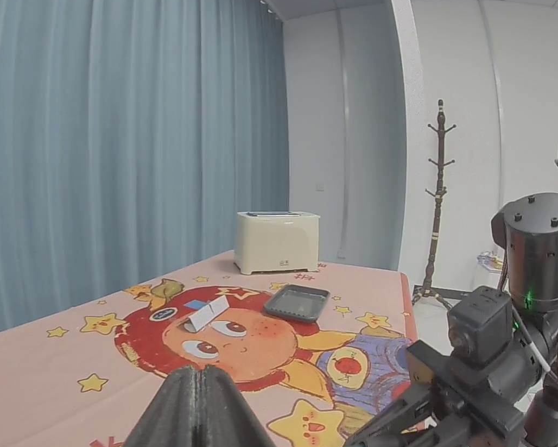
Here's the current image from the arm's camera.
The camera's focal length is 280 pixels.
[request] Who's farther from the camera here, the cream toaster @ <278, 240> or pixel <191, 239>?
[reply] pixel <191, 239>
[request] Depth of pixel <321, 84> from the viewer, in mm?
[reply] 2892
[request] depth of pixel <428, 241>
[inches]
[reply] 98.5
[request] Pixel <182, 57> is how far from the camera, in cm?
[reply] 139.3
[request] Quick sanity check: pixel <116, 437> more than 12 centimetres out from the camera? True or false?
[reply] true
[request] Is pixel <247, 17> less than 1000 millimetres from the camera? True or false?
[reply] false
